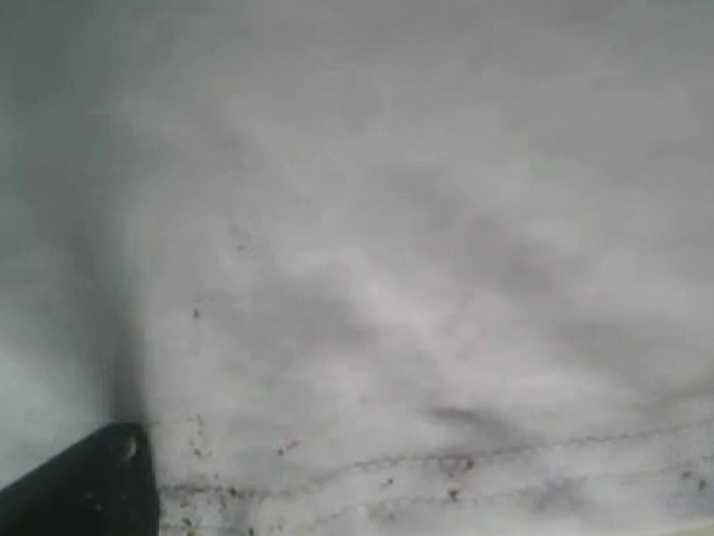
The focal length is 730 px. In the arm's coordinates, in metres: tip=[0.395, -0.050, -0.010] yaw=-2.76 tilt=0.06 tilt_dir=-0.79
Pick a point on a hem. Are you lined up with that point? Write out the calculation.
Hem: pixel (440, 495)
Where the gripper would land: (446, 470)
Error right in the picture ≈ -0.001 m
Error up in the picture ≈ -0.005 m
Picture right, in the arm's axes = (cos(yaw), sin(yaw)) = (cos(-2.76), sin(-2.76)) = (-0.928, -0.372)
Picture up, in the arm's axes = (-sin(yaw), cos(yaw)) = (0.372, -0.928)
Move = error right × picture right + error up × picture up = -0.001 × (-0.928, -0.372) + (-0.005) × (0.372, -0.928) = (-0.001, 0.005) m
New position = tip + move = (0.395, -0.050) + (-0.001, 0.005) = (0.394, -0.045) m
Length of the move = √((-0.001)² + 0.005²) = 0.005 m
Lined up (within 0.02 m)? 0.005 < 0.02, so yes
